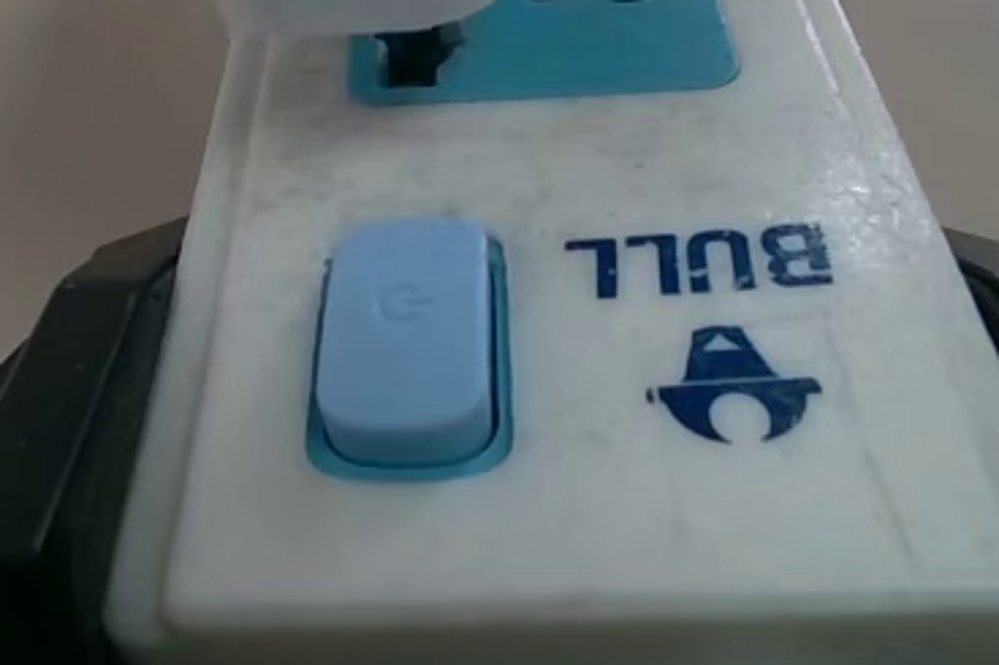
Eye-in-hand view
Q: Using a camera-centered coordinate system with x right, y up, z backward, where is the power strip, in centimetres?
A: [1.9, -2.0, -6.0]
Q: pos of the pale blue switch relative to cam, x right, y up, z backward, in centimetres
A: [-0.2, -1.2, -6.3]
